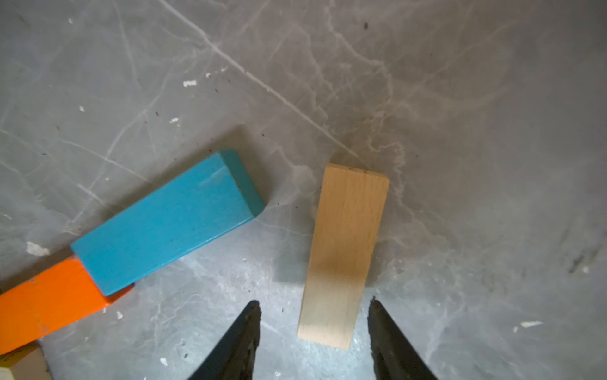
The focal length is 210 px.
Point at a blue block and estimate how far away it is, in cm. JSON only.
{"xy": [209, 201], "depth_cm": 9.4}
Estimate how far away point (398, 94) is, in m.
0.09
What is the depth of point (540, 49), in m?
0.08
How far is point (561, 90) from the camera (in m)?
0.08
